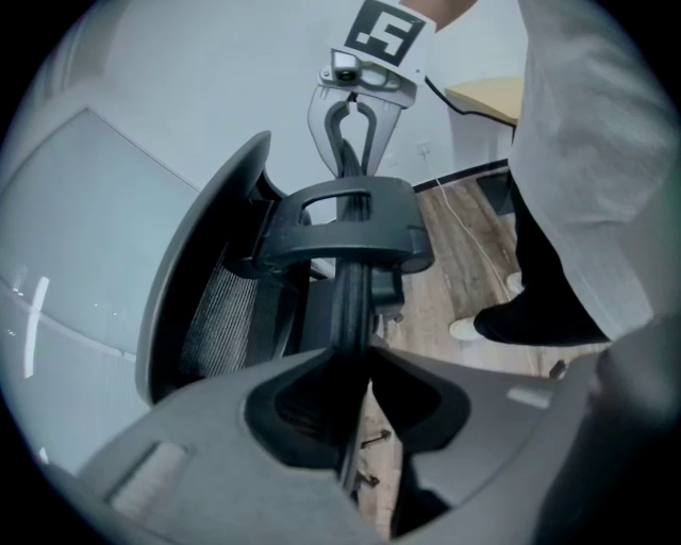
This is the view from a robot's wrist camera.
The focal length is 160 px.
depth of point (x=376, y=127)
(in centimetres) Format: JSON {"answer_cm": 14.6}
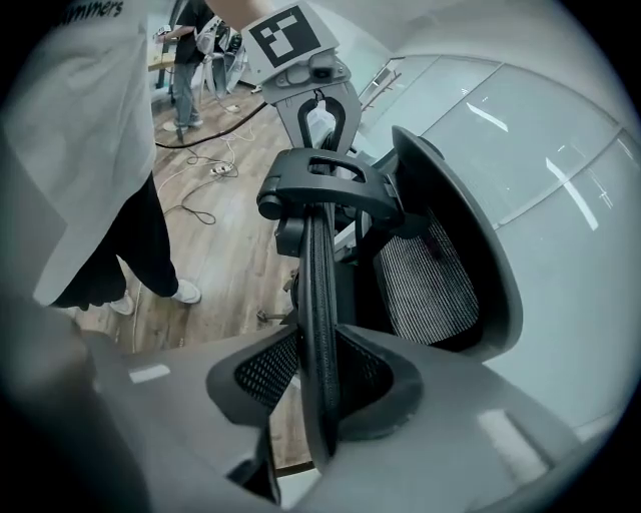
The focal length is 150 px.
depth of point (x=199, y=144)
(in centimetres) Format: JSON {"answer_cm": 101.6}
